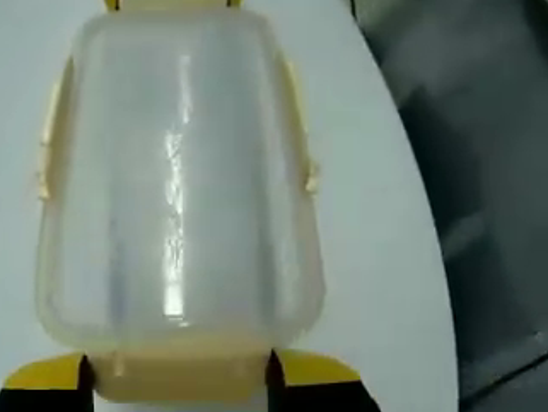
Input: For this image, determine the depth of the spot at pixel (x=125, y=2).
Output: 0.17 m
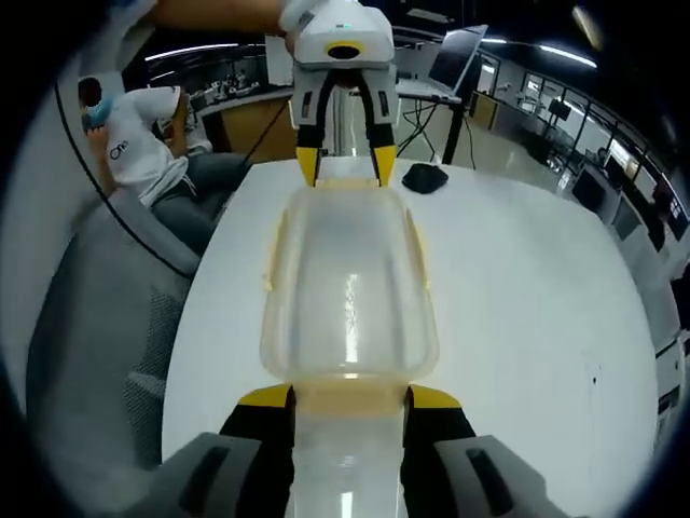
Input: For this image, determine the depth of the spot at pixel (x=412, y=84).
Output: 0.45 m
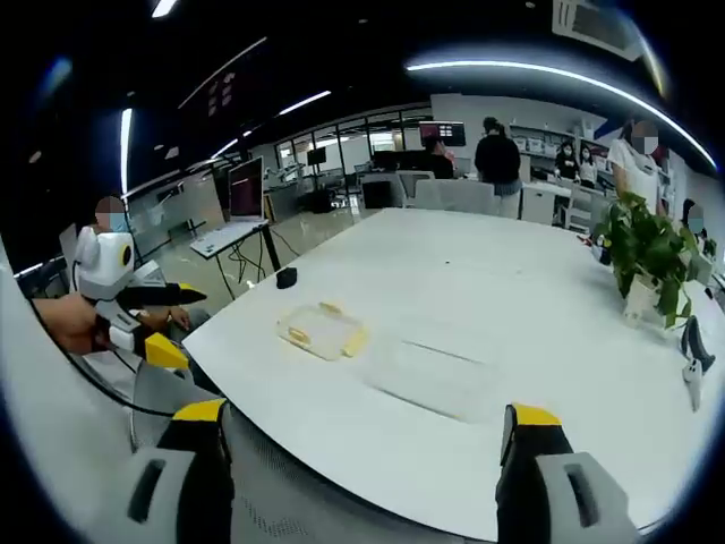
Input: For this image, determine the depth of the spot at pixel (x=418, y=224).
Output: 0.97 m
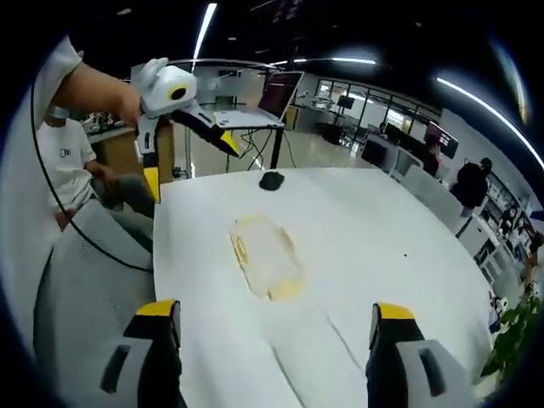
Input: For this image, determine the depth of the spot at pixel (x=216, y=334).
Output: 0.21 m
